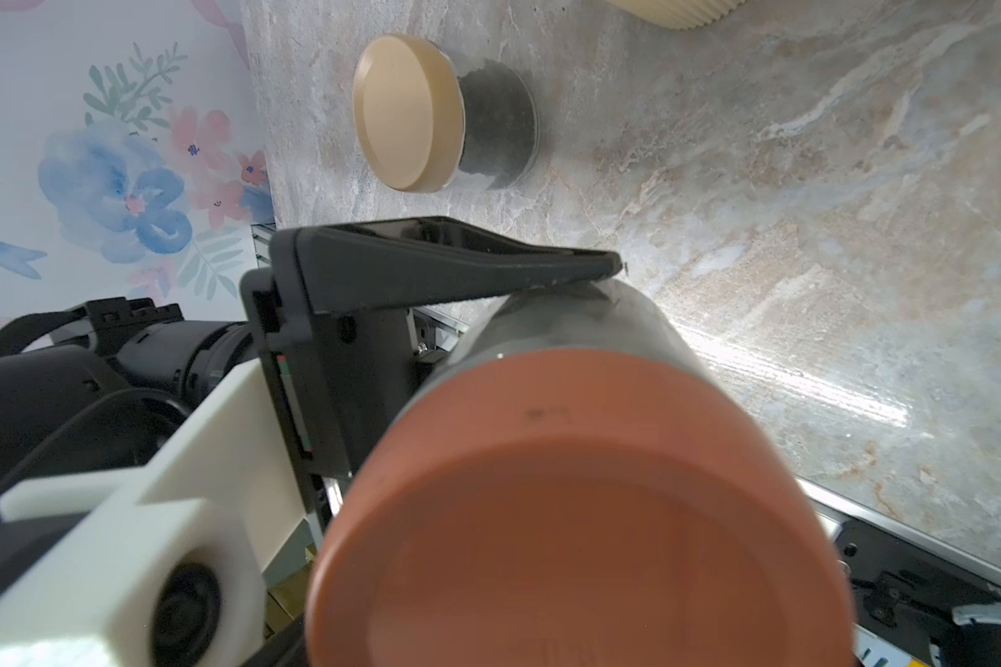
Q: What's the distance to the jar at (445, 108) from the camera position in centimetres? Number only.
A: 25.5
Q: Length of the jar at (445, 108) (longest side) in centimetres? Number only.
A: 12.7
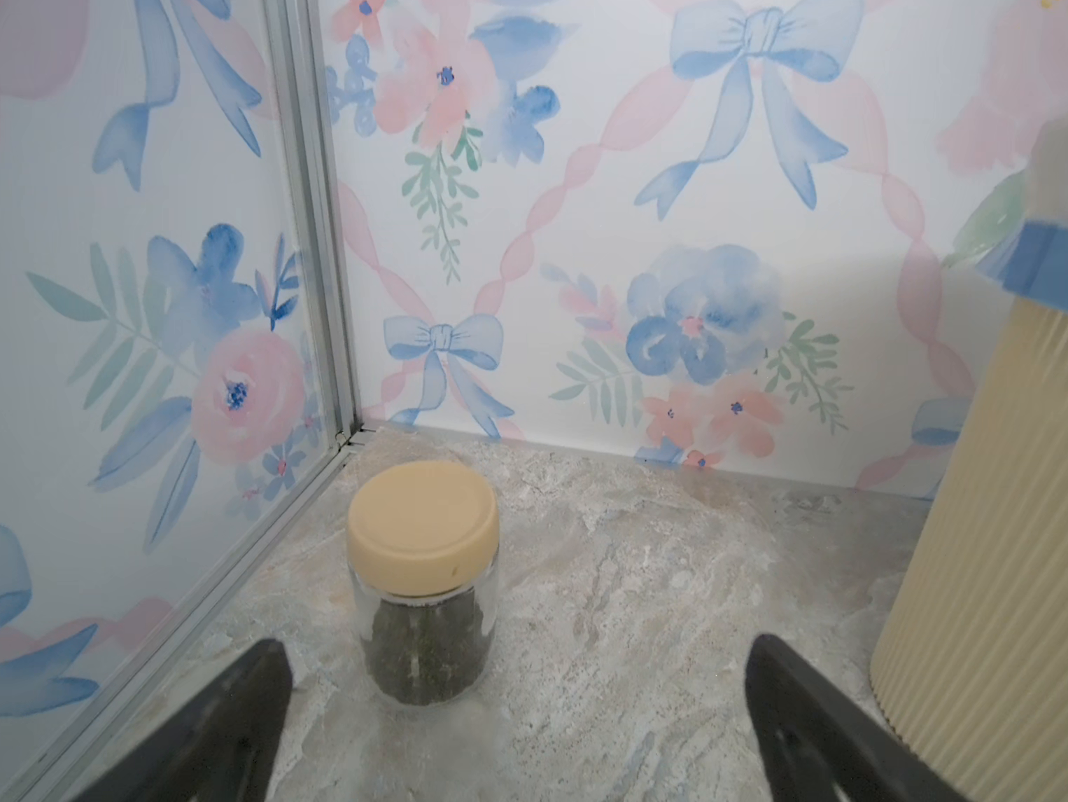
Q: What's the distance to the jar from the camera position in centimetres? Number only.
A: 23.9
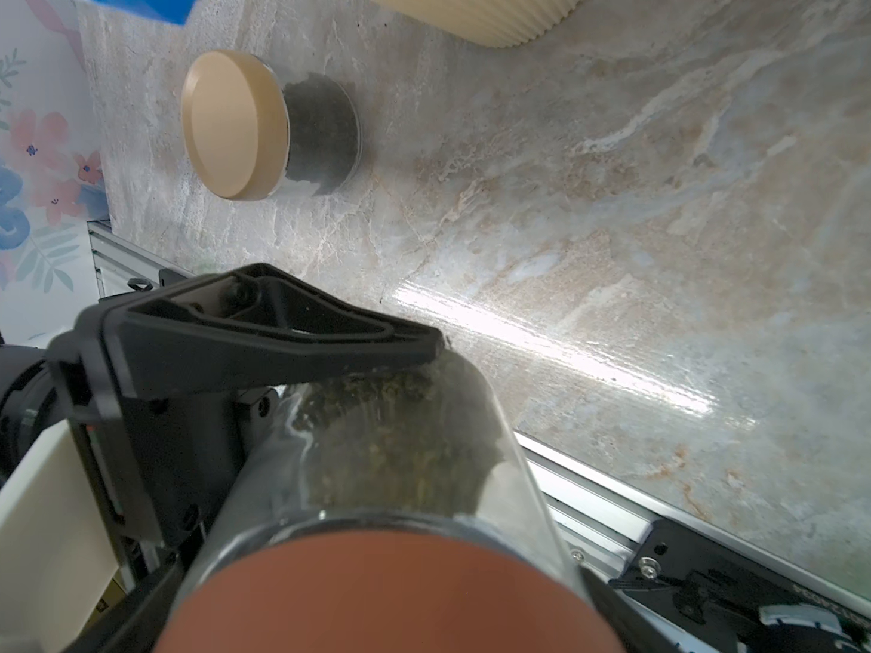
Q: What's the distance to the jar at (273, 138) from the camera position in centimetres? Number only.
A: 25.4
